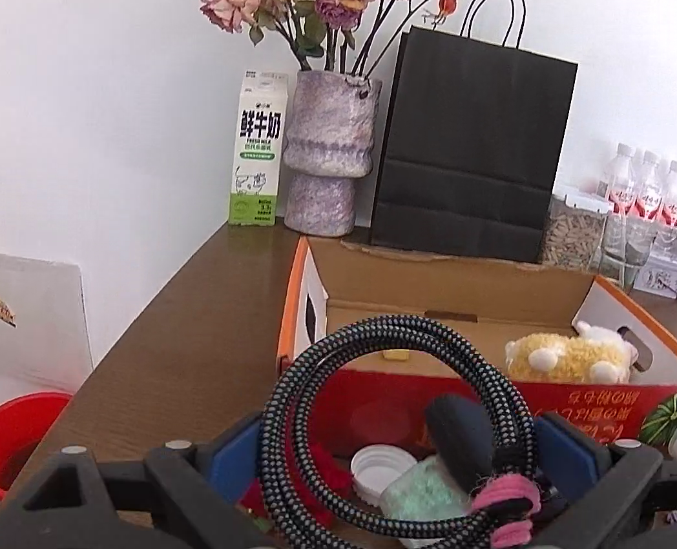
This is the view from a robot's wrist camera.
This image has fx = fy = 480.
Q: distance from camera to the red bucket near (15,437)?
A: Its depth is about 87.8 cm.
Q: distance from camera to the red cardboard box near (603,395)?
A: Its depth is about 27.5 cm.
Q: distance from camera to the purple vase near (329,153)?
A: Its depth is about 66.6 cm.
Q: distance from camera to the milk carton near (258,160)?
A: Its depth is about 70.2 cm.
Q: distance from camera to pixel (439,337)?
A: Its depth is about 15.7 cm.
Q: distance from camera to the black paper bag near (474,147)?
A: Its depth is about 65.9 cm.
